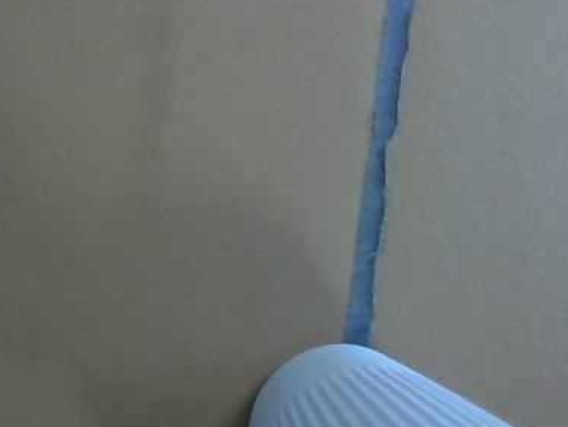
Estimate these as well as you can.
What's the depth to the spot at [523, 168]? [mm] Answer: 248
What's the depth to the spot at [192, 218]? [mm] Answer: 222
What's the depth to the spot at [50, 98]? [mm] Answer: 213
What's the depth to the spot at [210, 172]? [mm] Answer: 224
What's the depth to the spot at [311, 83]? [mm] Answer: 232
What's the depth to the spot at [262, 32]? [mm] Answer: 228
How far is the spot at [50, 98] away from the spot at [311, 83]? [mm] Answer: 84
